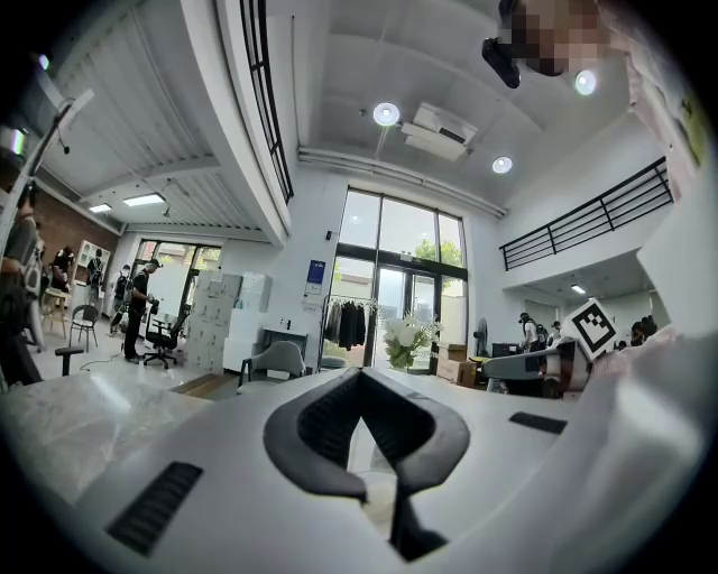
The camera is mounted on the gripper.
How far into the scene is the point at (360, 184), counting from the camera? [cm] I'd estimate 393.3cm.
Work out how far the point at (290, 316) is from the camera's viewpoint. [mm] 2930mm, roughly.
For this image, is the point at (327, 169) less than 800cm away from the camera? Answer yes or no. Yes.
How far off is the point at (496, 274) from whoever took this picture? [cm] Looks like 402.8cm.
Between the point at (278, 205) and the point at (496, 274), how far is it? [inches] Looks like 214.9in.
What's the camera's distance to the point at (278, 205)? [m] 2.346m or so.
